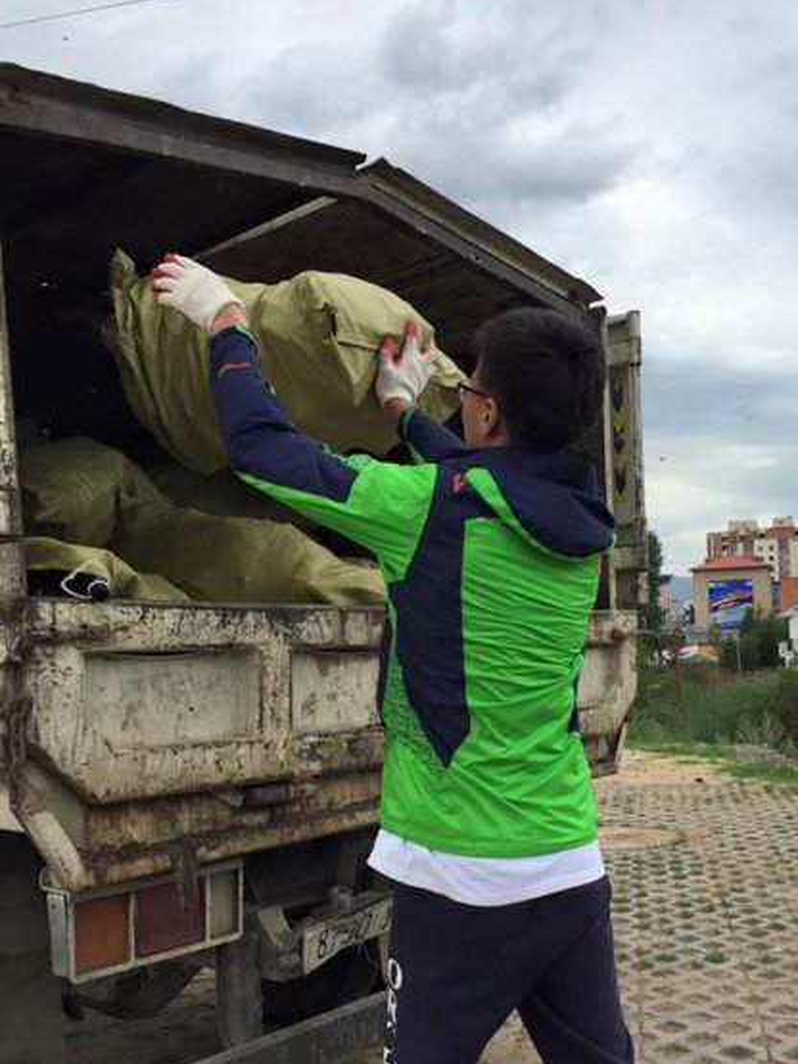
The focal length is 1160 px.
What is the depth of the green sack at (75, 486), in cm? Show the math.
Edges: (20, 490), (148, 490)
Actual size ≈ 33.6 cm
Size in pixels = 148 − 20 = 128 px
Depth = focal length × actual size / size in pixels = 1160 × 33.6 / 128 = 304.5 cm
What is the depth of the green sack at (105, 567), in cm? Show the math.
Edges: (25, 560), (187, 596)
Actual size ≈ 37.2 cm
Size in pixels = √((187 − 25)² + (596 − 560)²) = 166 px
Depth = focal length × actual size / size in pixels = 1160 × 37.2 / 166 = 260.0 cm
